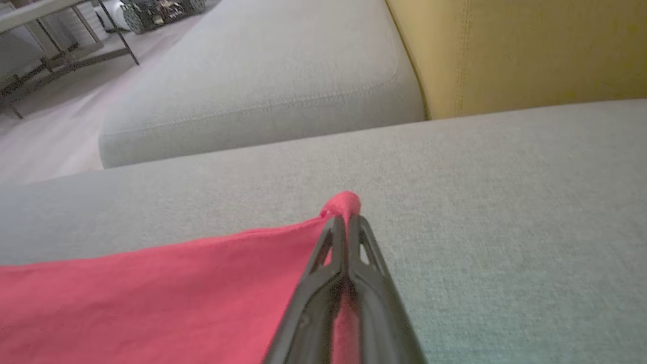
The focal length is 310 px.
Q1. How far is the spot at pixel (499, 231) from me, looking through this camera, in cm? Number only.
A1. 17.4

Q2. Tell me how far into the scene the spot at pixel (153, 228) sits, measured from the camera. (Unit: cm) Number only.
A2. 24.3

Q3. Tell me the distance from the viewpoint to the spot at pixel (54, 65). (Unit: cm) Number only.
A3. 246.1

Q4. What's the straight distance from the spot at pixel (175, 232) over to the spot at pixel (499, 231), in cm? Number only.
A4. 22.1

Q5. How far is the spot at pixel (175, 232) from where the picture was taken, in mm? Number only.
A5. 233

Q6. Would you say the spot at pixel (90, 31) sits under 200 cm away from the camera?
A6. no

